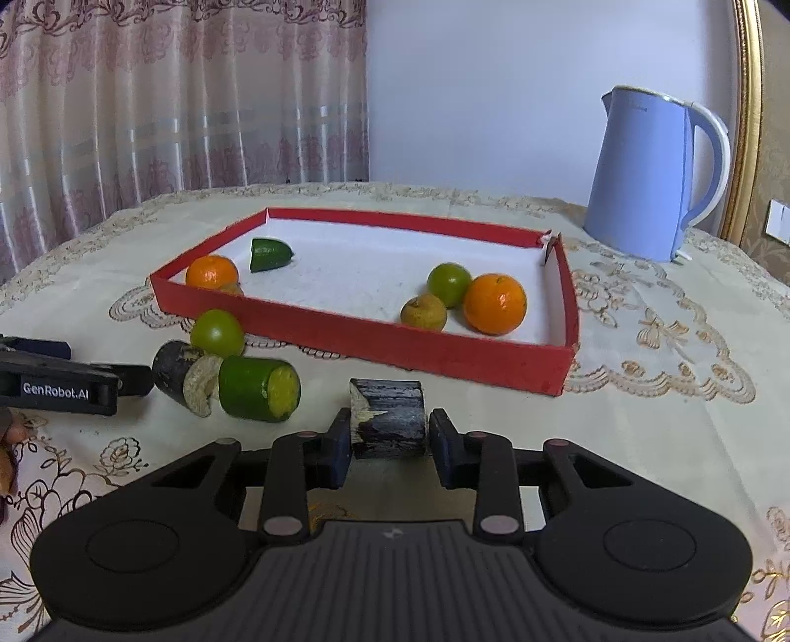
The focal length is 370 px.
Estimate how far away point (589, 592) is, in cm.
3.7
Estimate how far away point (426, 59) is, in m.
0.980
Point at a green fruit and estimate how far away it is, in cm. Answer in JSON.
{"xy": [217, 333], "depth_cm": 20.4}
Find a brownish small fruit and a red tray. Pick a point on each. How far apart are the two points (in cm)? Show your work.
Brownish small fruit: pixel (426, 313), depth ≈ 22.8 cm
Red tray: pixel (352, 272), depth ≈ 31.9 cm
Gap in the image plane ≈ 6.8 cm
Depth gap = 31.9 - 22.8 = 9.1 cm
Distance = √(gap in the image plane² + depth gap²) = √(6.8² + 9.1²) = 11.4 cm
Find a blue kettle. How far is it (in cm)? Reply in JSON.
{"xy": [640, 210], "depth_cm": 37.9}
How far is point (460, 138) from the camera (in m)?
1.066
